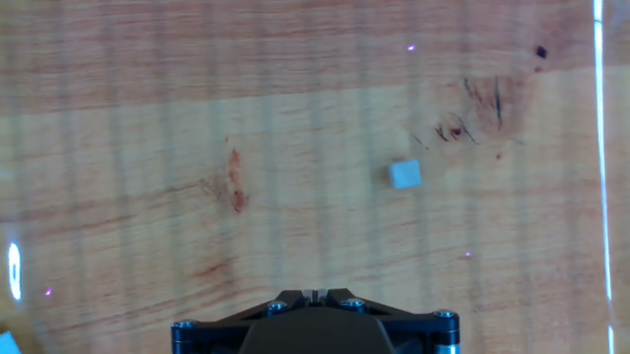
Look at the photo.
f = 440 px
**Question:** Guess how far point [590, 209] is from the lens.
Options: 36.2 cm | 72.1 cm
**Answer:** 36.2 cm

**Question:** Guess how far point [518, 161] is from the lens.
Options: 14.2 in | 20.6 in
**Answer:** 14.2 in

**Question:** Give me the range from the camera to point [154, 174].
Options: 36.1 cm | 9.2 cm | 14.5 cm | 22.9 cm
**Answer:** 36.1 cm

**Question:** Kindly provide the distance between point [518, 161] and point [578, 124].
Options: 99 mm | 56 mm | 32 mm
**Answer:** 56 mm

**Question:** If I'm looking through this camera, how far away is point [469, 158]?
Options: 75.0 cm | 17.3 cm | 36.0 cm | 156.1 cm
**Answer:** 36.0 cm

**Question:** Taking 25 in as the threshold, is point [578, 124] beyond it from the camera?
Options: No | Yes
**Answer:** No

